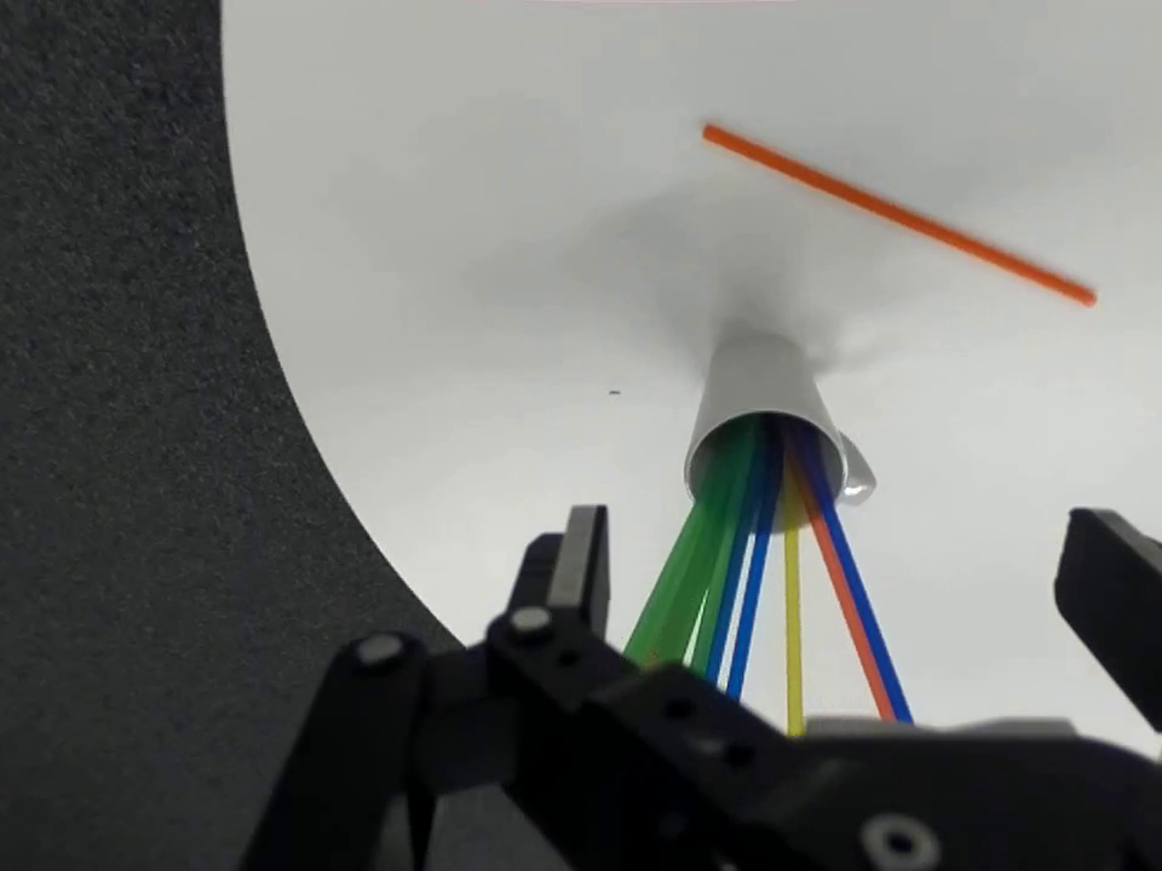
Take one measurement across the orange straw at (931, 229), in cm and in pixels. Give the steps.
Real size ≈ 25.2 cm
Edges: (703, 130), (1096, 301)
Size in pixels = sqrt((1096 - 703)^2 + (301 - 130)^2) = 429 px
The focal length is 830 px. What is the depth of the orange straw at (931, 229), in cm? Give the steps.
Depth = focal length * real size / size in pixels = 830 * 25.2 / 429 = 48.8 cm
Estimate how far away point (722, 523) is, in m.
0.439
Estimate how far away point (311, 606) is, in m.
1.789
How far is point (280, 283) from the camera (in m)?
0.512
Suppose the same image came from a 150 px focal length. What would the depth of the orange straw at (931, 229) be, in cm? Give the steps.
Depth = focal length * real size / size in pixels = 150 * 25.2 / 429 = 8.8 cm
